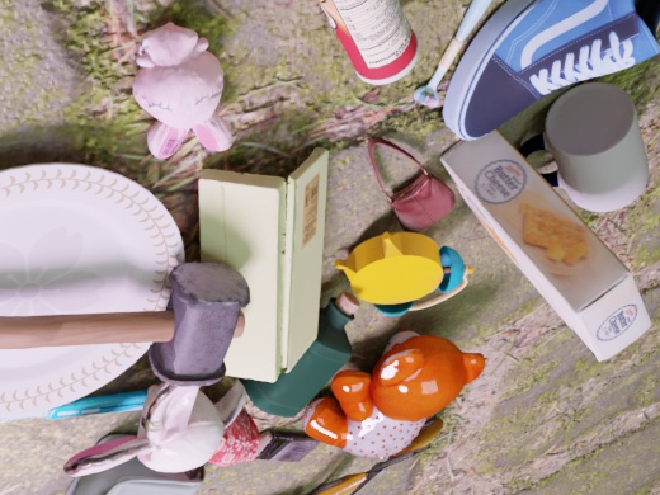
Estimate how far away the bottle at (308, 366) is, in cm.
108.4
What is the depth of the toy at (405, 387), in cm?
120.6
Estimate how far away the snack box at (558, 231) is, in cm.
100.5
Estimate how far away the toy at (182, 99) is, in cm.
80.6
